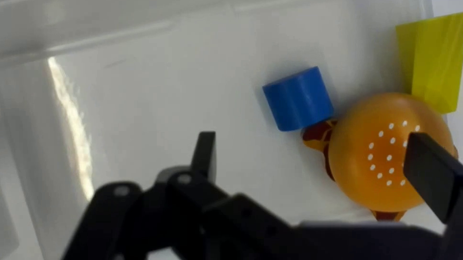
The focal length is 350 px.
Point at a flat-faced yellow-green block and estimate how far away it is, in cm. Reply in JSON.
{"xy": [431, 37], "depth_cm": 18.8}
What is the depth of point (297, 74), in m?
0.202
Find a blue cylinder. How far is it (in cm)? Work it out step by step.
Pixel: (297, 93)
Edges: (271, 111), (326, 90)
Span in pixels = sqrt((326 - 271)**2 + (111 - 90)**2) = 59 px
Real span ~ 3.4 cm
Depth = focal length * real span / span in pixels = 350 * 3.4 / 59 = 20.2 cm
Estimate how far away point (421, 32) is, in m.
0.187
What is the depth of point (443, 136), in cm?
19.4
